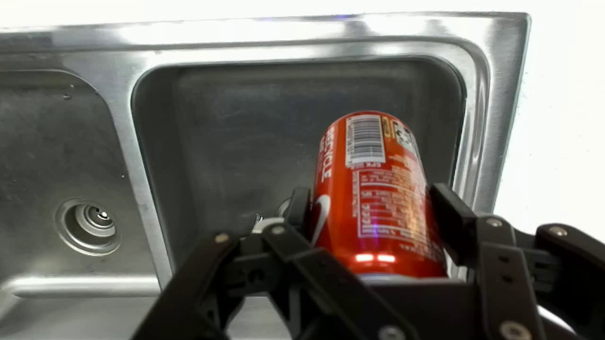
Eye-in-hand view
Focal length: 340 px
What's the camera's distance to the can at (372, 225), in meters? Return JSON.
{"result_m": 0.125}
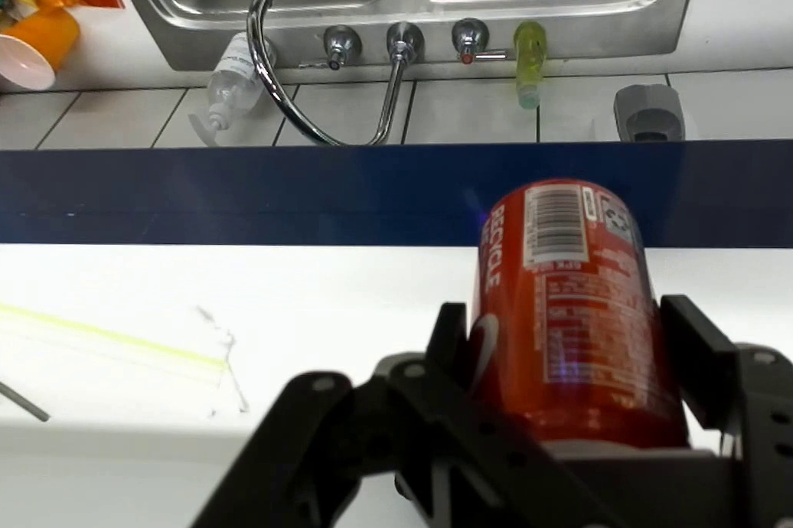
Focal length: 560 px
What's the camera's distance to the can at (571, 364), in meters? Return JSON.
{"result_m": 0.126}
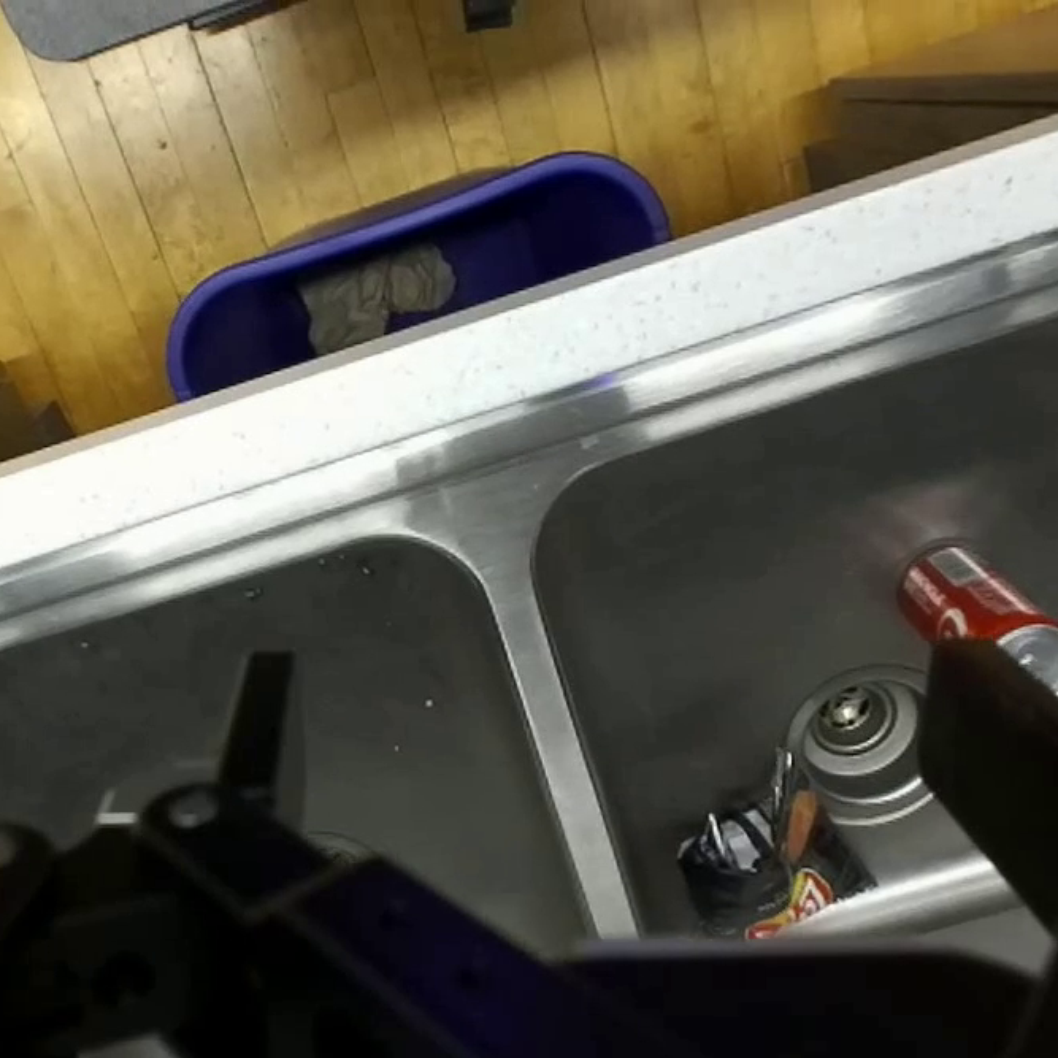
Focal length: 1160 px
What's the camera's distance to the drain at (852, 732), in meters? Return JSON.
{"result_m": 0.782}
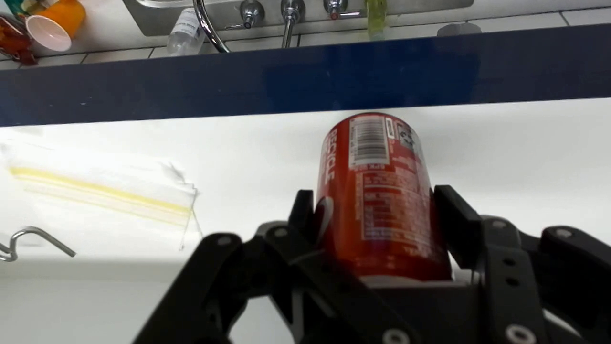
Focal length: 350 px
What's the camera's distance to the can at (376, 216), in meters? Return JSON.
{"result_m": 0.129}
